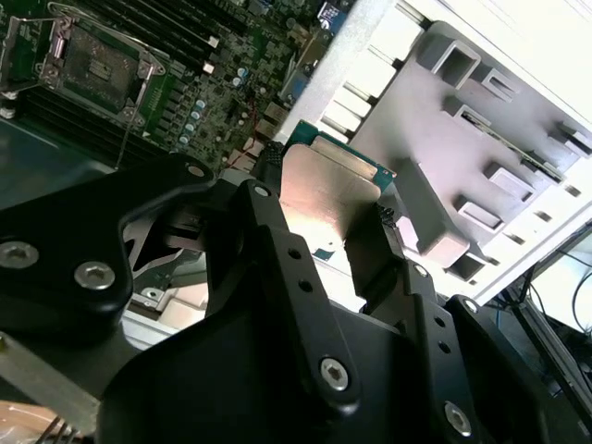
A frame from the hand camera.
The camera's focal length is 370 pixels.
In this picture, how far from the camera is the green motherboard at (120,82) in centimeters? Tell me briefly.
Somewhere near 33.4 centimeters.

